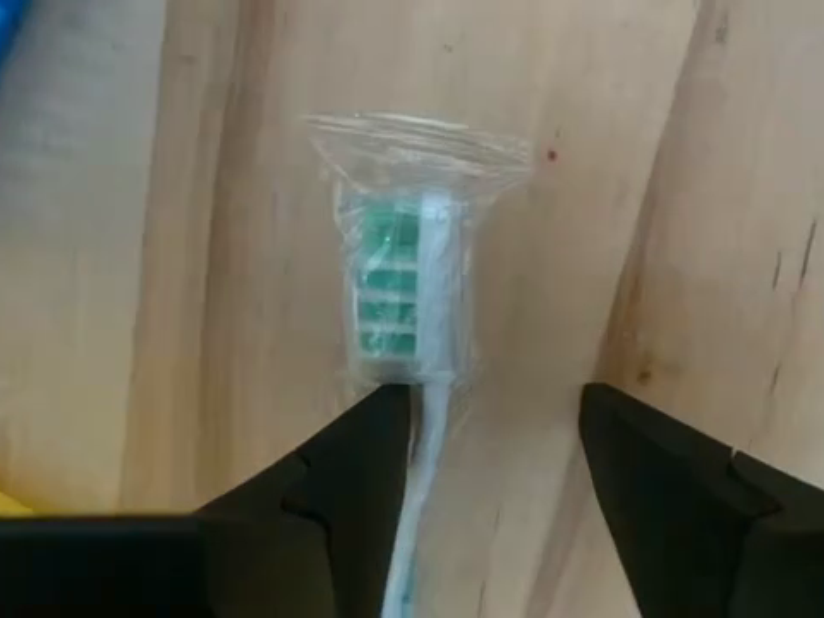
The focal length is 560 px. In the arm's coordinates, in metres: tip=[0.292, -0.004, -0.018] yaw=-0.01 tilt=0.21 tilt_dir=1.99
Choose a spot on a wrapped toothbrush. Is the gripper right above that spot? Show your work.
Wrapped toothbrush: at (402, 301)
Going straight down, the gripper lands at: (500, 411)
Error right in the picture ≈ -0.018 m
Error up in the picture ≈ 0.023 m
Picture right, in the arm's axes = (cos(yaw), sin(yaw)) = (cos(-0.01), sin(-0.01)) = (1.000, -0.010)
Picture up, in the arm's axes = (-sin(yaw), cos(yaw)) = (0.010, 1.000)
Move = error right * picture right + error up * picture up = -0.018 * (1.000, -0.010) + 0.023 * (0.010, 1.000) = (-0.018, 0.023) m
Goal = tip + move = (0.292, -0.004) + (-0.018, 0.023) = (0.274, 0.019) m
Length of the move = sqrt((-0.018)^2 + 0.023^2) = 0.029 m
Lined up (within 0.02 m)? 0.029 >= 0.02, so no
